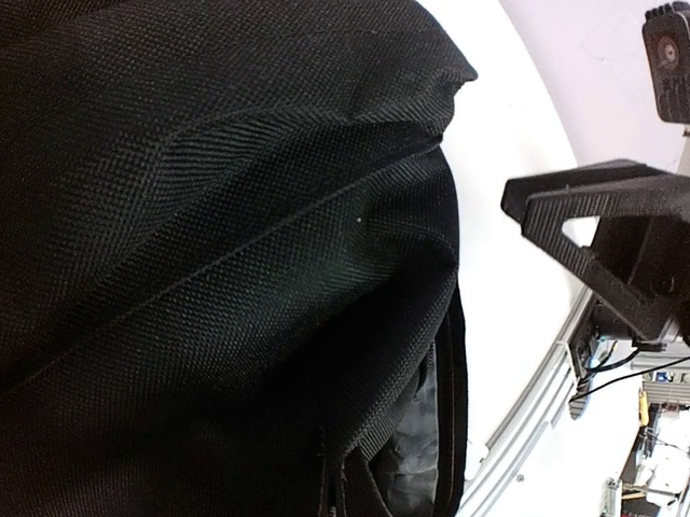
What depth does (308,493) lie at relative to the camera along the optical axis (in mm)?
62

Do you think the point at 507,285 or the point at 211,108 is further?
the point at 507,285

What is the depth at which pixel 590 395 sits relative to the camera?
1.520 ft

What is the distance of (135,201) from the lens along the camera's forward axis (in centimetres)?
6.3

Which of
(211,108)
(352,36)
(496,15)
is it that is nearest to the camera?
(211,108)

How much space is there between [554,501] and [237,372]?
60.1 centimetres

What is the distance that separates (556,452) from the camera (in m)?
0.408

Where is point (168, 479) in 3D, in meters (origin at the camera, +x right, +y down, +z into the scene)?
(-0.045, 0.061, 0.079)

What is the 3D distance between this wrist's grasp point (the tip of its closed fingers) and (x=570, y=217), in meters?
0.106

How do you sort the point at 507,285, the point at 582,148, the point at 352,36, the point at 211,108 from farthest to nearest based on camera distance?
1. the point at 582,148
2. the point at 507,285
3. the point at 352,36
4. the point at 211,108

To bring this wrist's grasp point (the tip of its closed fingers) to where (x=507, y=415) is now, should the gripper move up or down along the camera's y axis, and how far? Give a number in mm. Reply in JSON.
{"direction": "down", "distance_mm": 133}

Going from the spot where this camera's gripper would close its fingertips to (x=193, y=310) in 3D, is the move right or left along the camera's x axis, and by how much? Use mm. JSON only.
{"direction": "left", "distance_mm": 34}

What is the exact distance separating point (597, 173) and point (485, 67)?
34.1 centimetres

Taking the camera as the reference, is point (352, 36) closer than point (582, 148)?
Yes

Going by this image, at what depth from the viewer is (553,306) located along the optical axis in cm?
42.5

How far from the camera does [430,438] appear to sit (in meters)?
0.184

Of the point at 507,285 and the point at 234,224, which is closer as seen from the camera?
the point at 234,224

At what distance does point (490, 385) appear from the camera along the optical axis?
0.343 metres

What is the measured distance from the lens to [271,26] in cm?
7.6

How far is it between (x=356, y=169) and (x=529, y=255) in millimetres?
373

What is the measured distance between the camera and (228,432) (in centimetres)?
8.8

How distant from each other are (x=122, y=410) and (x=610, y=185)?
17.3 centimetres

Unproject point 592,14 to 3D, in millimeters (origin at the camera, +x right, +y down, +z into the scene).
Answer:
(395, -366, 386)

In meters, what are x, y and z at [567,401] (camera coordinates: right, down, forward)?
(0.328, 0.212, 0.420)

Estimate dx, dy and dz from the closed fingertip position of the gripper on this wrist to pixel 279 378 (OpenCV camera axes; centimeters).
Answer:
(-1.7, -1.5, 0.7)

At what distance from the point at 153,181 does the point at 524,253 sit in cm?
41.8

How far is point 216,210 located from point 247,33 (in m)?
0.042
